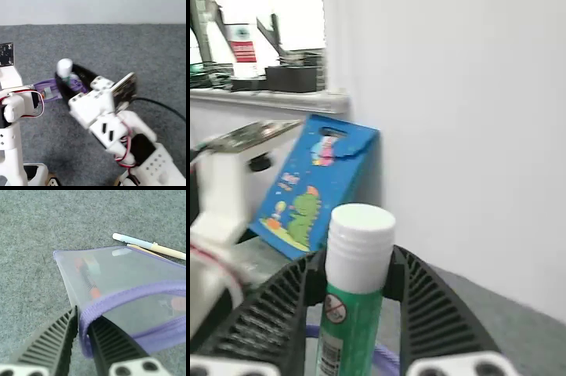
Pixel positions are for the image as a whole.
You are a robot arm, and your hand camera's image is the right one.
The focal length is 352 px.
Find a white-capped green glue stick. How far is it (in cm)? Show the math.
Location: (352, 290)
Opposite edges: (326, 288), (382, 293)
Span in the image = √((382 − 326)² + (293 − 288)²) = 56 px
Real span ≈ 1.9 cm
Distance = focal length × real span / span in the image = 352 × 1.9 / 56 = 11.9 cm
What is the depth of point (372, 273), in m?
0.114
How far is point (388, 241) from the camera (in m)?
0.115
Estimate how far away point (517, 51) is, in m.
0.438
